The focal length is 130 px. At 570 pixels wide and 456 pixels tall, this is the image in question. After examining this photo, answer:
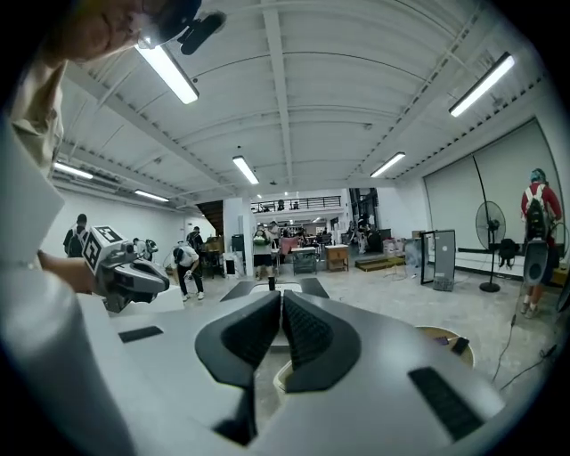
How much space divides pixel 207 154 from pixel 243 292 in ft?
8.711

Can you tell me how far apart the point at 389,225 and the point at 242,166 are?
5.626 m

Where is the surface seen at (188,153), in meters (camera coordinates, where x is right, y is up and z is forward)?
(-1.901, 1.400, 2.089)

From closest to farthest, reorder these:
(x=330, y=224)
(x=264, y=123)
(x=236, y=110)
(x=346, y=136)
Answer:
1. (x=236, y=110)
2. (x=264, y=123)
3. (x=346, y=136)
4. (x=330, y=224)

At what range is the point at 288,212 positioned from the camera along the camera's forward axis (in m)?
5.295

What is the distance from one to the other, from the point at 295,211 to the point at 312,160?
248.8cm

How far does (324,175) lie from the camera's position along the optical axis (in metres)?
3.949

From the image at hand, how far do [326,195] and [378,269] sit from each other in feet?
10.701

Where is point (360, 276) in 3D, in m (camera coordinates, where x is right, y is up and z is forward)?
(1.922, -1.326, 3.136)

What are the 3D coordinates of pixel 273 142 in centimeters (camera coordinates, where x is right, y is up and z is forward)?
(-23.3, 153.4, 226.1)

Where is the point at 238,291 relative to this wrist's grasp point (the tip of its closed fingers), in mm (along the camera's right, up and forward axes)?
(-420, -532, 981)

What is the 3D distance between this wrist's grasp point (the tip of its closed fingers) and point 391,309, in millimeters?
2393

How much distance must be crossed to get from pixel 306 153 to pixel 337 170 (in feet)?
4.343

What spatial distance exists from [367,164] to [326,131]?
1.650m

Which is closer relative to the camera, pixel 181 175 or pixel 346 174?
pixel 181 175

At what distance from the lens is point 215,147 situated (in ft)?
7.025

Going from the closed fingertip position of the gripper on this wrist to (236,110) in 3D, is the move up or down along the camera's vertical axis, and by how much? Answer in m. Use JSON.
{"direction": "up", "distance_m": 1.612}

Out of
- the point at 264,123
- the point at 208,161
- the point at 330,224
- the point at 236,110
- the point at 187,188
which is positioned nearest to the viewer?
the point at 236,110

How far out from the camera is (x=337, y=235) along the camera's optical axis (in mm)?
5183

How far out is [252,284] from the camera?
128.4 cm

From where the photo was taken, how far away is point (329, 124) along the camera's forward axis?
1811 mm

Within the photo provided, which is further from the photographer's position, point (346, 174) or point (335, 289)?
point (346, 174)

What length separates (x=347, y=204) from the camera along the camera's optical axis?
4.936m

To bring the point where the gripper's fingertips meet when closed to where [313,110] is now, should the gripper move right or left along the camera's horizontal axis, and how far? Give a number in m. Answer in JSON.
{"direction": "right", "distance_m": 0.383}

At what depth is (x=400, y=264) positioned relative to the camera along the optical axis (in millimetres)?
3361

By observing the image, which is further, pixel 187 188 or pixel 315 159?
pixel 187 188

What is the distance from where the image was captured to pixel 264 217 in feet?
17.787
